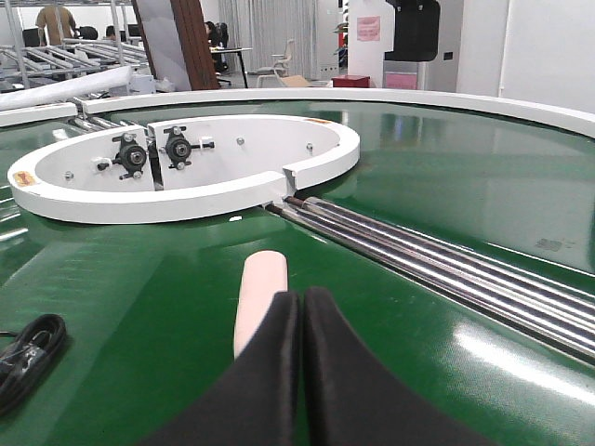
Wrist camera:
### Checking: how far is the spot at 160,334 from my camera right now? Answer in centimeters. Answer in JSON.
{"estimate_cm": 41}

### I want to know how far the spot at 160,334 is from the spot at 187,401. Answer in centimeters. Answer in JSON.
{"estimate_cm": 9}

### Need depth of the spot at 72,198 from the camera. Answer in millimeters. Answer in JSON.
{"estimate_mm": 632}

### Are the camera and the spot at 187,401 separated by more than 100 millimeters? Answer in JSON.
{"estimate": true}

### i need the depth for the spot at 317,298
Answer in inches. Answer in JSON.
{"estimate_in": 4}

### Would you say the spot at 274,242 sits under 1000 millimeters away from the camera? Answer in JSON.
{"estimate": true}

